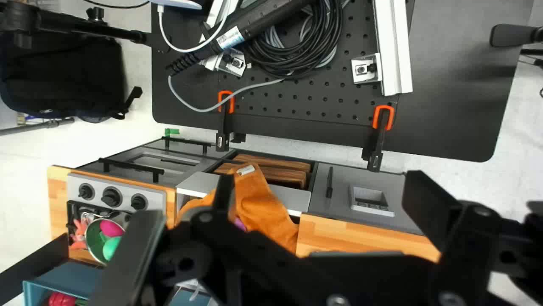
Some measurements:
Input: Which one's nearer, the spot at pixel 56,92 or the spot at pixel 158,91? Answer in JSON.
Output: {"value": "spot at pixel 158,91"}
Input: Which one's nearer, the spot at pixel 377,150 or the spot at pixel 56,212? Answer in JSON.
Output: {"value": "spot at pixel 377,150"}
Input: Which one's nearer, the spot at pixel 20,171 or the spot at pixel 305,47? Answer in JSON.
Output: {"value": "spot at pixel 305,47"}
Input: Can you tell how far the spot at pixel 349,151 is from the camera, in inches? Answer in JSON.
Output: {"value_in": 48.4}
